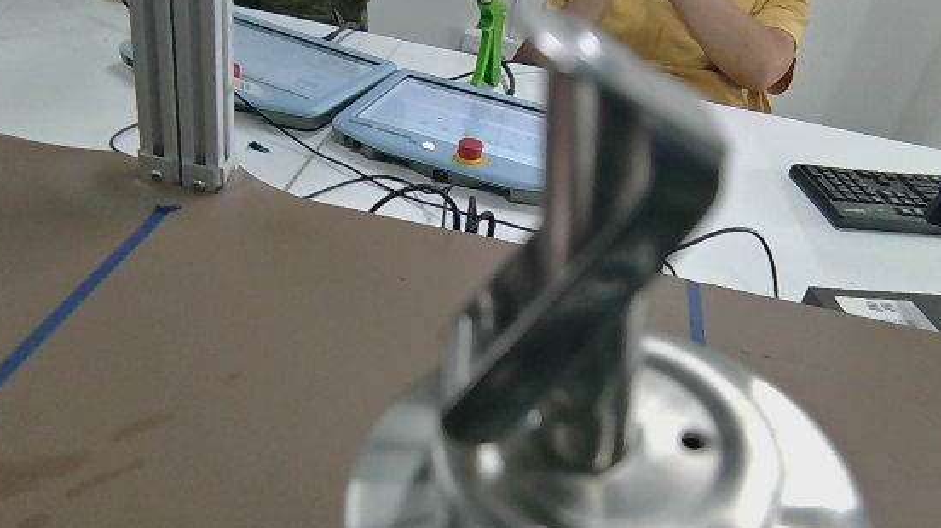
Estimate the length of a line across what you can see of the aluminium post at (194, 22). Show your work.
Actual span ≈ 6.4 cm
Opposite edges: (131, 23), (230, 22)
Span in the image = √((230 − 131)² + (23 − 22)²) = 99 px
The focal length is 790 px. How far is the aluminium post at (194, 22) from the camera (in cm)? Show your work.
Distance from the camera = focal length × actual span / span in the image = 790 × 6.4 / 99 = 51.1 cm
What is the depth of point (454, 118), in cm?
97.4
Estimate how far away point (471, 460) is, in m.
0.15
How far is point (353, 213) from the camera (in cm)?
61.7
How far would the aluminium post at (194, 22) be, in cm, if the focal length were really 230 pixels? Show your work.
Distance from the camera = focal length × actual span / span in the image = 230 × 6.4 / 99 = 14.9 cm
